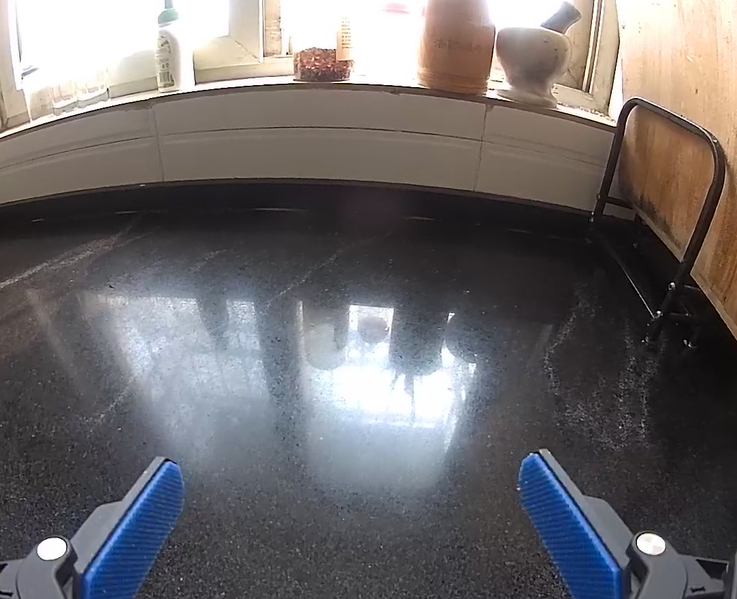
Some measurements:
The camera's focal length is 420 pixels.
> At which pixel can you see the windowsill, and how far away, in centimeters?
(243, 84), 48.1 centimetres
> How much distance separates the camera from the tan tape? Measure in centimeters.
tan tape not visible
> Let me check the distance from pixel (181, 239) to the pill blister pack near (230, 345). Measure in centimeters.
pill blister pack not visible
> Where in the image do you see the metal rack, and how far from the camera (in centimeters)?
(664, 223), 39.3 centimetres
